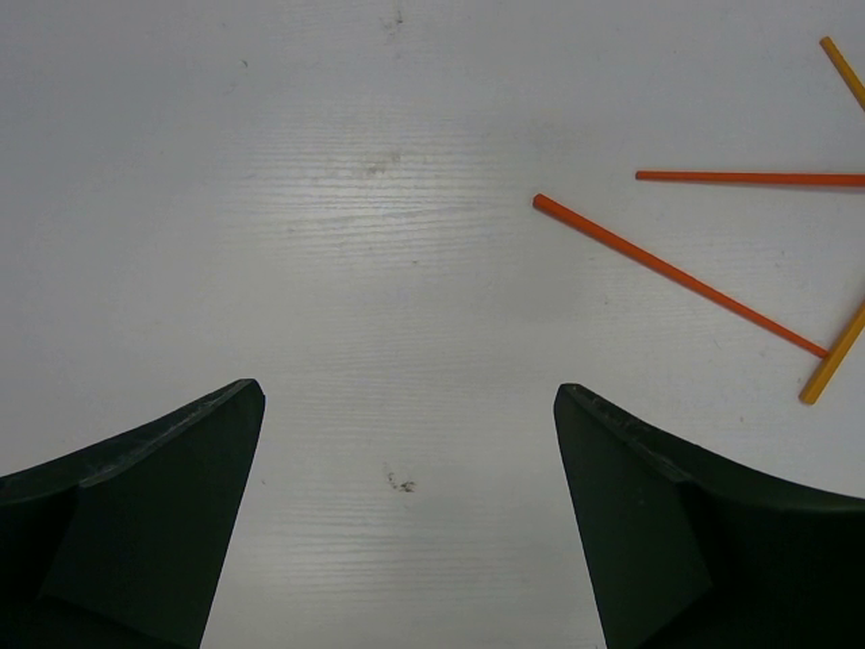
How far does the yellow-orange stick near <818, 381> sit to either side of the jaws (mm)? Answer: 226 millimetres right
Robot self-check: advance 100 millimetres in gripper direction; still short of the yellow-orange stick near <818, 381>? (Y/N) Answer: N
